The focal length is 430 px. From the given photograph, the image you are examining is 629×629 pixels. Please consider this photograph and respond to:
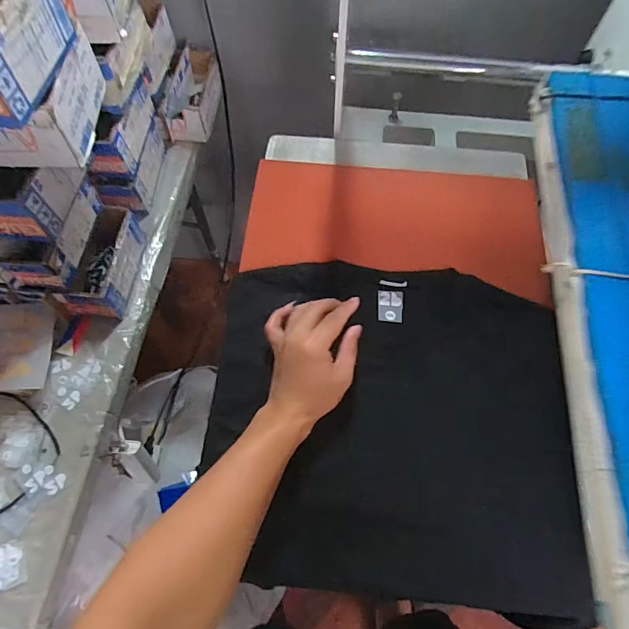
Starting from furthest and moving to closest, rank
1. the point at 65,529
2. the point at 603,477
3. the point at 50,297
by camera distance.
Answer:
the point at 50,297
the point at 65,529
the point at 603,477

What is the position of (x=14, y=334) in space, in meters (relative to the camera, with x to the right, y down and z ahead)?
(-0.436, 0.029, 0.628)

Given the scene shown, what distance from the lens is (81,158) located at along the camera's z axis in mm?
494

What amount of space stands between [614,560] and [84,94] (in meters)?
0.693

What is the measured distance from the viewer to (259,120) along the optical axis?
3.233 ft

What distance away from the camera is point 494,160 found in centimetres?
66.3

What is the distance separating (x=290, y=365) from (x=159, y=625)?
8.96 inches

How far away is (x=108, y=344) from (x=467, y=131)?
2.469 feet

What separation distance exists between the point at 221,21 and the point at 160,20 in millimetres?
129

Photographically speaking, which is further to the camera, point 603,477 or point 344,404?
point 344,404

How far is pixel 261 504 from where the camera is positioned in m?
0.377

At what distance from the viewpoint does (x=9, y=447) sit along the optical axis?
0.596m

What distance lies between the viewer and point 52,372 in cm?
62.9

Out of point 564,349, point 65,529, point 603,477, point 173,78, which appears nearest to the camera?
point 603,477

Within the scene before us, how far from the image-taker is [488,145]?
835 millimetres

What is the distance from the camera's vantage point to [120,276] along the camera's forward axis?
0.657 metres

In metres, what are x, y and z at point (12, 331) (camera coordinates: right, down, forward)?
(-0.438, 0.024, 0.627)

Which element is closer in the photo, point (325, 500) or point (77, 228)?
point (325, 500)

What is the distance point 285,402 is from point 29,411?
424 mm

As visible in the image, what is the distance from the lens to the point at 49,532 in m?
0.546

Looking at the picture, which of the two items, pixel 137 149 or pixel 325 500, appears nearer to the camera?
pixel 325 500

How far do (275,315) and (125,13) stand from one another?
47.3 cm

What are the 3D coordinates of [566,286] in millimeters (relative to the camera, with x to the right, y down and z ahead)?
(255, -28, 436)
